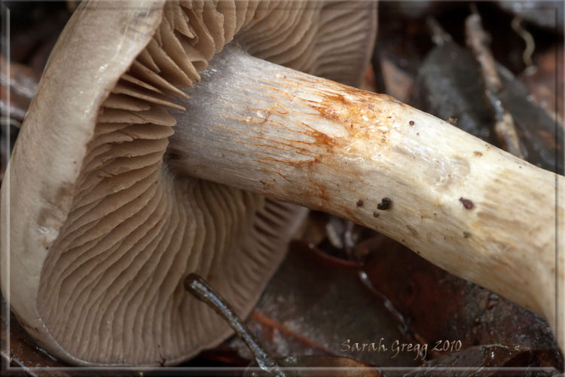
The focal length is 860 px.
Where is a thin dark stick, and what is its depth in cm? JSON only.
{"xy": [492, 84], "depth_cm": 15.4}
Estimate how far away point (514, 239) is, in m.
0.114
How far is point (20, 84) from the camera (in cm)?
15.9
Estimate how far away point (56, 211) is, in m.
0.114
